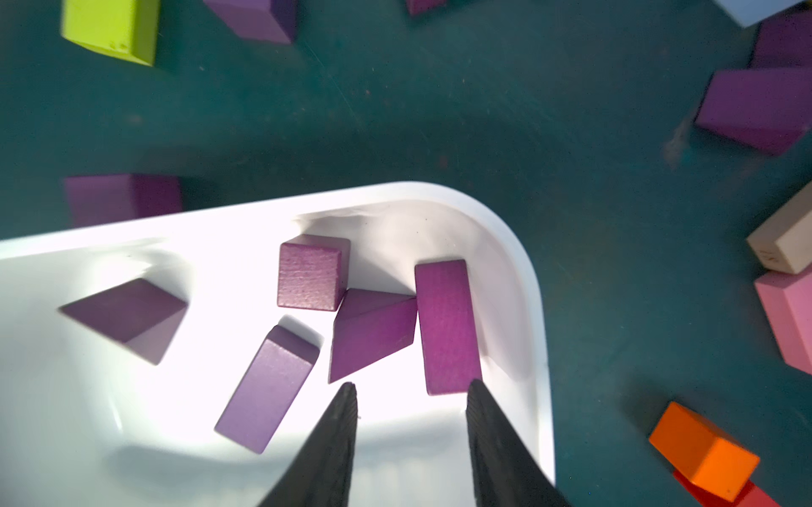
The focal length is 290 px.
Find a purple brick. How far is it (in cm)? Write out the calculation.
Pixel: (260, 402)
Edges: (243, 376), (291, 403)
Apparent size = √((291 - 243)² + (403 - 376)²) = 55 px
Physical size ≈ 2.9 cm
Depth = focal length · physical size / apparent size = 290 · 2.9 / 55 = 15.3 cm
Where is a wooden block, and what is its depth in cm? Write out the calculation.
Pixel: (700, 449)
Edges: (684, 475), (719, 428)
Apparent size = √((719 - 684)² + (475 - 428)²) = 59 px
Physical size ≈ 3.2 cm
Depth = focal length · physical size / apparent size = 290 · 3.2 / 59 = 15.7 cm
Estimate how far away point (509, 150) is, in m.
0.16
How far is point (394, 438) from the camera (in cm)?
17.4
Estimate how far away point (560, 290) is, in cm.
17.5
